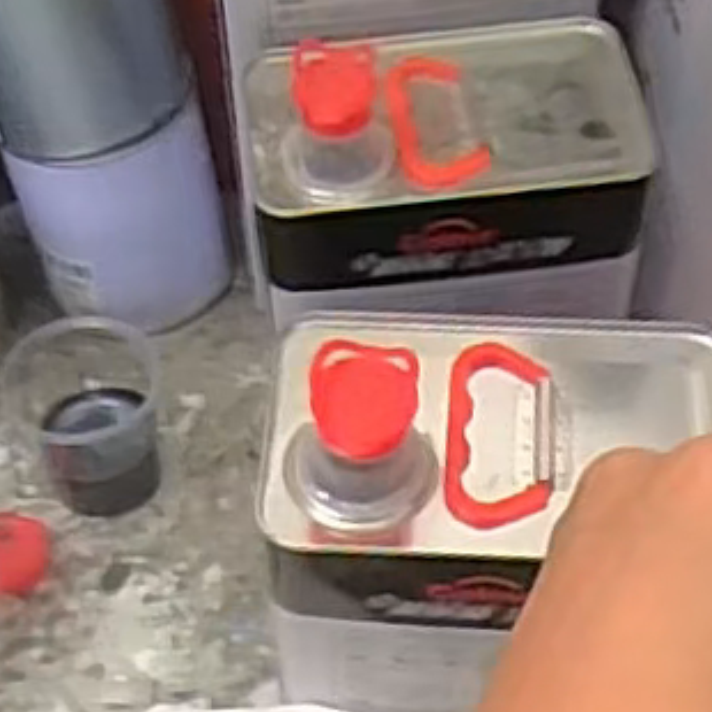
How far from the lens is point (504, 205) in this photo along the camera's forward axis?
0.590 m

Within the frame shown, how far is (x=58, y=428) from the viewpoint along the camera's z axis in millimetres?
694

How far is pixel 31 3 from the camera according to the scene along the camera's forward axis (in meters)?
0.641

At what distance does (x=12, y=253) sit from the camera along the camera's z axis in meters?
0.804

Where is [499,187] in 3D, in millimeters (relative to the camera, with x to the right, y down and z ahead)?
(59, -69, 588)

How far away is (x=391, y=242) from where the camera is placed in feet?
1.934

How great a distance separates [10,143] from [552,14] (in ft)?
0.867

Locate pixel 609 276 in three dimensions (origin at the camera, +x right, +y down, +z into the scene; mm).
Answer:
(114, -35, 634)

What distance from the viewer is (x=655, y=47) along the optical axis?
2.158ft

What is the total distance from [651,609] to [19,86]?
492 millimetres

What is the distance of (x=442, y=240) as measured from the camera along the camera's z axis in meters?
0.591

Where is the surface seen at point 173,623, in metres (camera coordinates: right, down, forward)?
(-0.088, 0.129, 0.660)

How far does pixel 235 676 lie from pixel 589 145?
28.7 centimetres

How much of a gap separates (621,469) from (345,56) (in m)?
0.317

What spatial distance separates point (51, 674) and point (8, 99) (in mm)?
273

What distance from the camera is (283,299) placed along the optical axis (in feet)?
2.010

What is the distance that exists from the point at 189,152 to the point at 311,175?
6.36 inches

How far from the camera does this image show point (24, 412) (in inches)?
29.68
